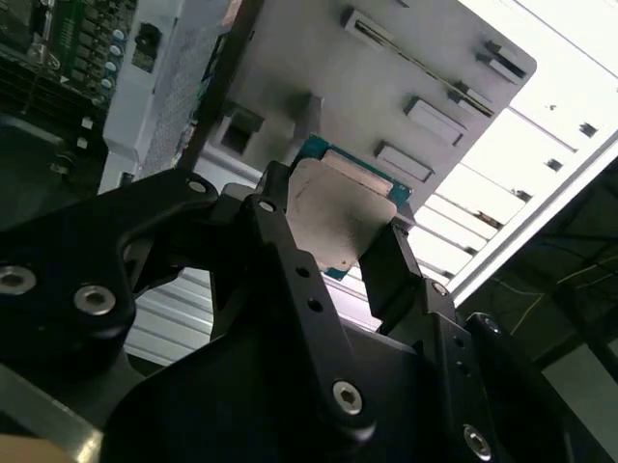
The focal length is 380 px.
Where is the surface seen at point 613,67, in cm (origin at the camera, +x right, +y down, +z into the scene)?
(26.0, -13.7, 32.1)

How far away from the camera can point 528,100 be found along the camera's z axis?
1.108ft

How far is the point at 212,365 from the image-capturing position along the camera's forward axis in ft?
0.22

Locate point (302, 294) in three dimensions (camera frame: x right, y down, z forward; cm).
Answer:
(-0.1, 1.4, 8.1)

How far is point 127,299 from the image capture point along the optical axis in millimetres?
66

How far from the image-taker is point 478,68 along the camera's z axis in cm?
31.8

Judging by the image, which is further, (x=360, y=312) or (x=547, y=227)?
(x=547, y=227)

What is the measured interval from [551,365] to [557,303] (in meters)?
0.45

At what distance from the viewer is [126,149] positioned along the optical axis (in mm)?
195

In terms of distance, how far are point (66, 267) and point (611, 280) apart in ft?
6.10

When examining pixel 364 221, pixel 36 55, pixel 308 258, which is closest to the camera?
pixel 308 258

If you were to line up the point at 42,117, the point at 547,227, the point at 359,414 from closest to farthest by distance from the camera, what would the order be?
the point at 359,414, the point at 42,117, the point at 547,227

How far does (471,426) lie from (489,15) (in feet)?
1.08

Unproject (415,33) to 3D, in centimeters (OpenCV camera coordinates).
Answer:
(8.7, -15.7, 30.4)

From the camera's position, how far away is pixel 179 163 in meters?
0.36

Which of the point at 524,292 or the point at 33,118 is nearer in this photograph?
the point at 33,118

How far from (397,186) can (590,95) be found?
0.30 meters

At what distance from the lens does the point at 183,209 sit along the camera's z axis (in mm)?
98

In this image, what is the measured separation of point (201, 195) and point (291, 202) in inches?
1.86

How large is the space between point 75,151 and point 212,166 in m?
0.12

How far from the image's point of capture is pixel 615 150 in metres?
0.36

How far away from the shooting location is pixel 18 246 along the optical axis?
0.212 feet

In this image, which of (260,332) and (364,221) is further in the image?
(364,221)
